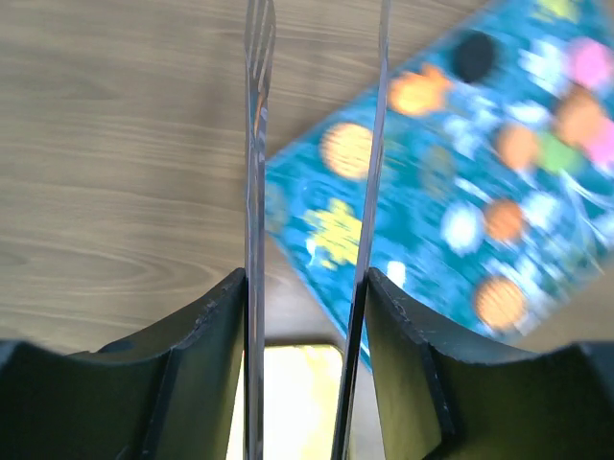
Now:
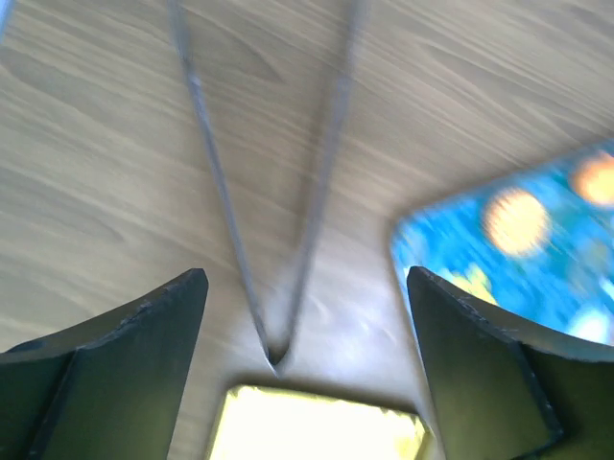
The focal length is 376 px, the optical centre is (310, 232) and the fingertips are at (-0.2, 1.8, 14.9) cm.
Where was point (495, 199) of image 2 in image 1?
[327, 137]
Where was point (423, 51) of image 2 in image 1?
[228, 39]
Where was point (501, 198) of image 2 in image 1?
[330, 135]
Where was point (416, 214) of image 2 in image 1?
[265, 169]
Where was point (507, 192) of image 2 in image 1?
[334, 127]
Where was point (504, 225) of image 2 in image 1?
[339, 155]
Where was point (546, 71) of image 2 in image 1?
[335, 22]
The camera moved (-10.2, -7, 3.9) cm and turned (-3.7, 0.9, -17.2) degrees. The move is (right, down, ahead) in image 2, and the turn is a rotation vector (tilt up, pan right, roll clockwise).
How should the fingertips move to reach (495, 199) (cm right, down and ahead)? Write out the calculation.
In image 1: (327, 137)
Lens distortion: small
With the camera's turn undone = (327, 137) rotated by (3.7, -0.9, 17.2) degrees = (353, 120)
Shift in x = 353 - 495 = -142 px
Pixels from centre = 353 - 310 = 43 px
Depth = (focal length * move right - pixels from centre * move ahead) / shift = (376 * (-10.2) - 43 * 3.9) / (-142) = (-3835.2 - 167.7) / (-142) = -4002.9 / (-142) = 28.2 cm
Right of the camera = (x - centre x) * depth / focal length = (495 - 310) * 28.2 / 376 = 13.9 cm
Down from the camera = (y - centre y) * depth / focal length = (199 - 232) * 28.2 / 376 = -2.5 cm
Offset = (right, down, depth) - fingertips = (13.9, -2.5, 28.2) - (-0.2, 1.8, 14.9) = (14.1, -4.3, 13.3) cm
Between the fingers? no
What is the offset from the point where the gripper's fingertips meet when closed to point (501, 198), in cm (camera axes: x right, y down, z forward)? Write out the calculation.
In image 1: (330, 135)
Lens distortion: small
With the camera's turn undone = (330, 135) rotated by (3.7, -0.9, 17.2) degrees = (356, 119)
Shift in x = 356 - 501 = -145 px
Pixels from centre = 356 - 310 = 46 px
Depth = (focal length * move right - pixels from centre * move ahead) / shift = (376 * (-10.2) - 46 * 3.9) / (-145) = (-3835.2 - 179.4) / (-145) = -4014.6 / (-145) = 27.7 cm
Right of the camera = (x - centre x) * depth / focal length = (501 - 310) * 27.7 / 376 = 14.1 cm
Down from the camera = (y - centre y) * depth / focal length = (198 - 232) * 27.7 / 376 = -2.5 cm
Offset = (right, down, depth) - fingertips = (14.1, -2.5, 27.7) - (-0.2, 1.8, 14.9) = (14.3, -4.3, 12.8) cm
Between the fingers? no
